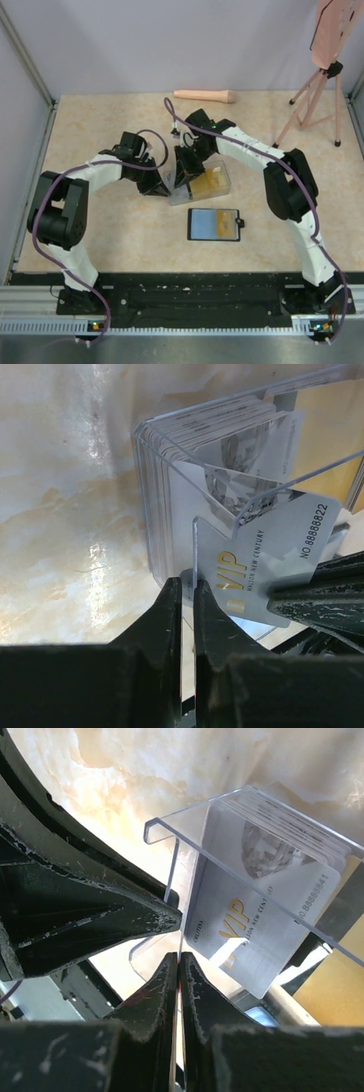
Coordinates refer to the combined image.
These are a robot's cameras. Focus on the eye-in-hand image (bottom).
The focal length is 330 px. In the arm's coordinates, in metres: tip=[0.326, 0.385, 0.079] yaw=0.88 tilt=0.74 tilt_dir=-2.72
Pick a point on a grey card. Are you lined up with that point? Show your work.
Grey card: at (262, 922)
Going straight down, the gripper lands at: (216, 930)
Offset right in the image ~ 0.025 m
Offset up in the image ~ 0.015 m
Image right, in the arm's axes = (cos(yaw), sin(yaw)) = (cos(0.88), sin(0.88)) = (0.637, 0.771)
Image up, in the arm's axes = (-sin(yaw), cos(yaw)) = (-0.771, 0.637)
Move = offset right * image right + offset up * image up = 0.025 * (0.637, 0.771) + 0.015 * (-0.771, 0.637) = (0.004, 0.029) m
New position = tip + move = (0.326, 0.385) + (0.004, 0.029) = (0.330, 0.414) m
Distance to move = sqrt(0.004**2 + 0.029**2) = 0.029 m
Lined up (within 0.02 m)? 0.029 >= 0.02, so no
